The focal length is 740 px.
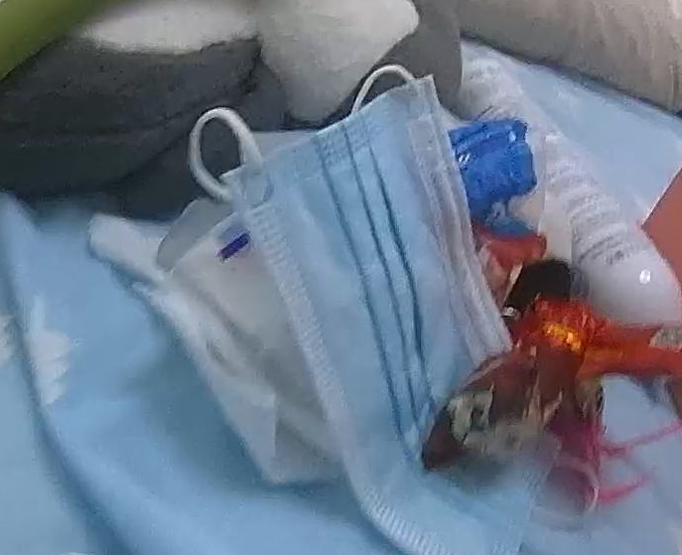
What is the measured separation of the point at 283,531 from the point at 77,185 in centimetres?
16.8

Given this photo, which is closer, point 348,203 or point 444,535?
point 348,203

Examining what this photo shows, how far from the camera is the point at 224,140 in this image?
32.3 centimetres

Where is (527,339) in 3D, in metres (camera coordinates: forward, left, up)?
(0.313, -0.080, -0.025)

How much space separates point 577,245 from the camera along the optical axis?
0.38 meters

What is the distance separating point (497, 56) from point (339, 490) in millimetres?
475

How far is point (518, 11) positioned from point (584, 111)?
0.10 metres

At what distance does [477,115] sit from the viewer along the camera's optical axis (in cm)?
44.8

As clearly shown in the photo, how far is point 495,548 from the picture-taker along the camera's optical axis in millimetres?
258

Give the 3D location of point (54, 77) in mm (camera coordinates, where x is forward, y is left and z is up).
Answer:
(266, 108, 80)

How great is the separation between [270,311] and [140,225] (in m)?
0.10

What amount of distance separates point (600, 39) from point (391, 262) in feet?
1.61

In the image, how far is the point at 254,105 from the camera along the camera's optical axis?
339 mm

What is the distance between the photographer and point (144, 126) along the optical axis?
0.30 metres

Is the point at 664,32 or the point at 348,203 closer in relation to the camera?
the point at 348,203

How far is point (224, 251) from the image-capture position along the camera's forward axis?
0.862ft

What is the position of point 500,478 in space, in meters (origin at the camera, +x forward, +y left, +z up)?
(0.288, -0.065, -0.079)

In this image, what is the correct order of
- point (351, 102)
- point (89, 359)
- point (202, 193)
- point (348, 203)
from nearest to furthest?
point (348, 203), point (89, 359), point (202, 193), point (351, 102)

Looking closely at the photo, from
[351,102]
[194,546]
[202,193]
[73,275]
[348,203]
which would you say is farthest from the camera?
[351,102]

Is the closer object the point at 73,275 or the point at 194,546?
the point at 194,546

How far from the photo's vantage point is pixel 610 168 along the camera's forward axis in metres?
0.54

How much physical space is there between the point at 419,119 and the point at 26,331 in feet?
0.51

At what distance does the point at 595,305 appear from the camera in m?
0.37
